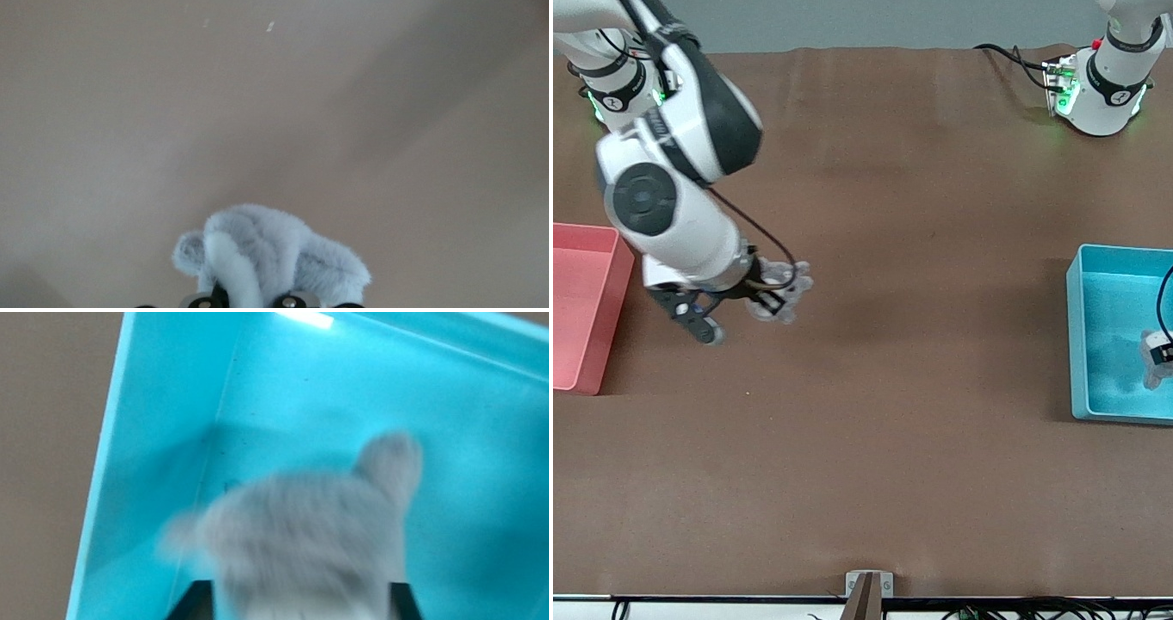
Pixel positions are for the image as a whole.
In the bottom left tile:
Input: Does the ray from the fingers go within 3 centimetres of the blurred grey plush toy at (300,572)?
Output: yes
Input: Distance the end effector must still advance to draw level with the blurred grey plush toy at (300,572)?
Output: 0.5 centimetres in the pointing direction.
